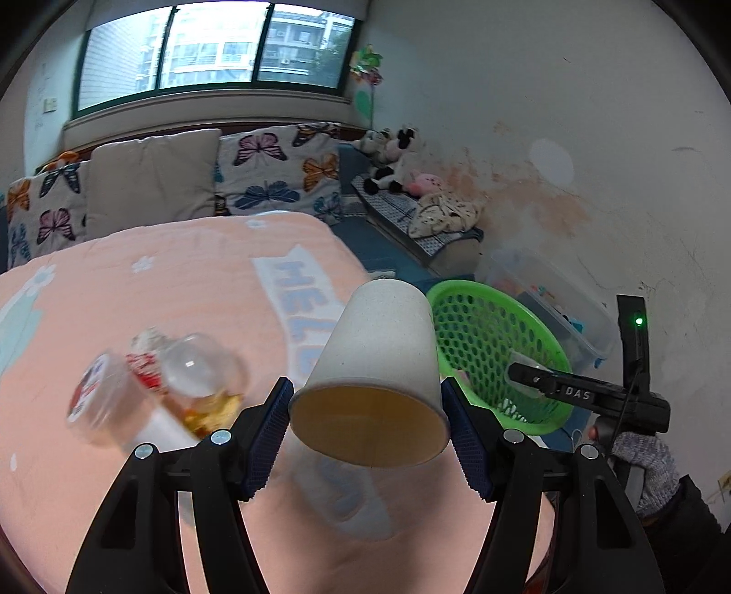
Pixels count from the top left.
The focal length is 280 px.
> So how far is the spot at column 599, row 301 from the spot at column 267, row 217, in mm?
Around 1001 mm.
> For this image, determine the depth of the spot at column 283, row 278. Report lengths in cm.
Around 37.1 cm.
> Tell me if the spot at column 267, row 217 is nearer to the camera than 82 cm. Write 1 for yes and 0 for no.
1
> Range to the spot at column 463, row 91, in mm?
Around 903 mm.
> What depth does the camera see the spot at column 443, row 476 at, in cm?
Around 20.6 cm.
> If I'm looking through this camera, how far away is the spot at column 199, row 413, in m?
Around 0.177 m.
